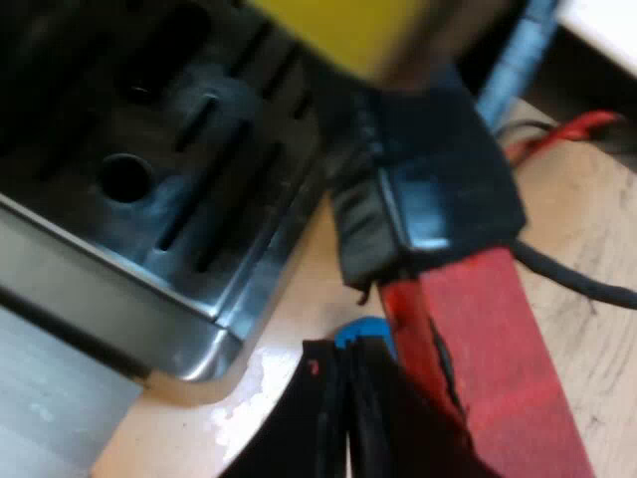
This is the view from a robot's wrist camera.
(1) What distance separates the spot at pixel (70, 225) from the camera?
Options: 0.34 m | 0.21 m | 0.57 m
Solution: 0.21 m
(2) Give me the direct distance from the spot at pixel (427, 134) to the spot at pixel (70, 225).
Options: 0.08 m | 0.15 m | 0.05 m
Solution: 0.15 m
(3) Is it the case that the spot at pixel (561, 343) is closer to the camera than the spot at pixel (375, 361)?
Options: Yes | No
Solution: No
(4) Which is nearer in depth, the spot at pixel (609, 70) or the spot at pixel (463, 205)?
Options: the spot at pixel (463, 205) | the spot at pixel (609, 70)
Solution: the spot at pixel (463, 205)
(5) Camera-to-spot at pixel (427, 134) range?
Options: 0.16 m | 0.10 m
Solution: 0.10 m
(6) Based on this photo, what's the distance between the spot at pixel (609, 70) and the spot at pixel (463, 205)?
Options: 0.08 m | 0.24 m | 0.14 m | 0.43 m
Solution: 0.08 m
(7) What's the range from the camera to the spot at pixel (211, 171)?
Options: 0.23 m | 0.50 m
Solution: 0.23 m
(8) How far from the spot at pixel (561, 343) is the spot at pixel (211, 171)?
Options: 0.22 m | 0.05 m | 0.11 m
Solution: 0.22 m
